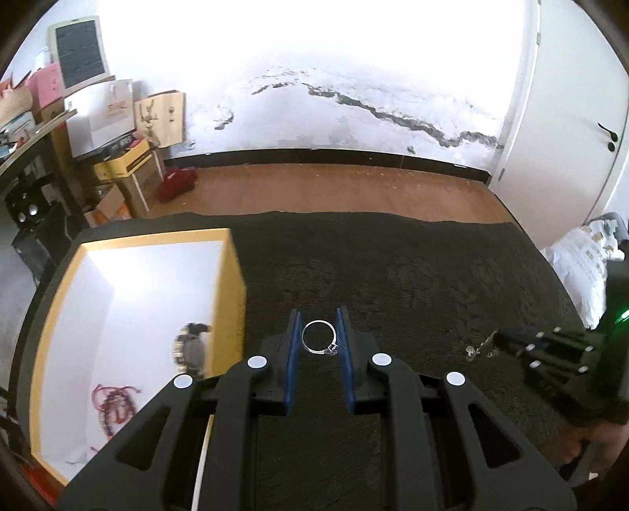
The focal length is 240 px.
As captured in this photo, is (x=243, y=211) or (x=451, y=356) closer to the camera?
(x=451, y=356)

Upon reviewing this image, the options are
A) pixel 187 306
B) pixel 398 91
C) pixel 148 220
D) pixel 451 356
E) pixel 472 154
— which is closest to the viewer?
pixel 451 356

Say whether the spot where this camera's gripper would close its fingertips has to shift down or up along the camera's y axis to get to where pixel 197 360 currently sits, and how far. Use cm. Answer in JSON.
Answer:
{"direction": "down", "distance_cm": 8.1}

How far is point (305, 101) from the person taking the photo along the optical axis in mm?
1212

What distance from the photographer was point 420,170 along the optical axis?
1538mm

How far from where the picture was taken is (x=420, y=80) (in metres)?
1.078

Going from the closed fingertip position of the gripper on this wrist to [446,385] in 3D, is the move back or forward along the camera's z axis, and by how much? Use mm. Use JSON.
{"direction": "back", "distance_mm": 70}

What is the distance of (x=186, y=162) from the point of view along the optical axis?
55.84 inches

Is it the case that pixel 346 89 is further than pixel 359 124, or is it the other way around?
pixel 359 124

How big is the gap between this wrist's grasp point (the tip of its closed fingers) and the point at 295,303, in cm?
18.3

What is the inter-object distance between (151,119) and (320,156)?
3.661 ft

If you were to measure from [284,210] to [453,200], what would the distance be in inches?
41.70

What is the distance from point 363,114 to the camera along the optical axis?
4.183ft

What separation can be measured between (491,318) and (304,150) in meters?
1.420

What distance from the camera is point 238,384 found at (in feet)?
0.220

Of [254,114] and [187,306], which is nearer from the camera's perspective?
[187,306]

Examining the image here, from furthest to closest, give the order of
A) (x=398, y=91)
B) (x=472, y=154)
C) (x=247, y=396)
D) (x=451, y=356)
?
1. (x=472, y=154)
2. (x=398, y=91)
3. (x=451, y=356)
4. (x=247, y=396)

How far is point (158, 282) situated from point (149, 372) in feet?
0.425

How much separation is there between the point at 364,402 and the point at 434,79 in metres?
1.668

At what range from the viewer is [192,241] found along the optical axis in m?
0.243

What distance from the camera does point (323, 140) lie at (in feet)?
4.597

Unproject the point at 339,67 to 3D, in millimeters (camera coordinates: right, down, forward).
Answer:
(140, -1055, 1060)

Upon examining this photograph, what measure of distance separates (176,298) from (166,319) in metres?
0.036

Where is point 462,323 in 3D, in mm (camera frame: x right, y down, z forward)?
(213, 100, 291)

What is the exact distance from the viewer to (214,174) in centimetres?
140.7

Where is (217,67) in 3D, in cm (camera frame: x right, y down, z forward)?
(-55.8, -107.5, 99.1)

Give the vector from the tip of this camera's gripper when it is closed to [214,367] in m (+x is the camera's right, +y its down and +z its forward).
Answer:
(-0.073, 0.048, 0.020)
